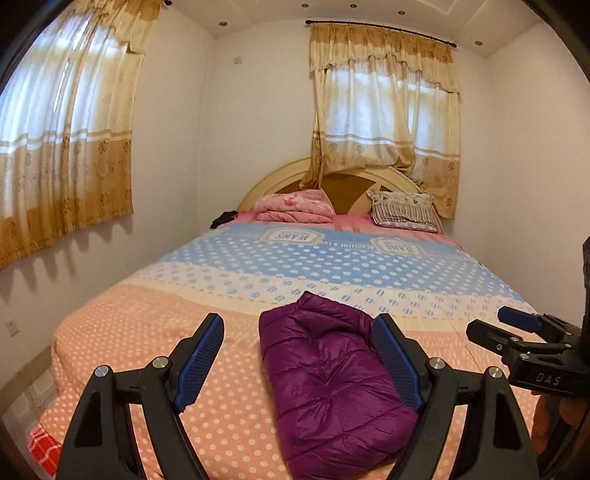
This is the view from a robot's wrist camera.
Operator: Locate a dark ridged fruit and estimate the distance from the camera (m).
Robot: There isn't a dark ridged fruit in this view.
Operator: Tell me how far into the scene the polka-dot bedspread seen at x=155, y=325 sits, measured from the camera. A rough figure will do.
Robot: Measured from the camera, the polka-dot bedspread seen at x=155, y=325 is 0.43 meters away.
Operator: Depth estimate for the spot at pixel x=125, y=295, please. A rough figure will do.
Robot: The distance between the camera and the spot at pixel x=125, y=295 comes out to 0.53 meters.
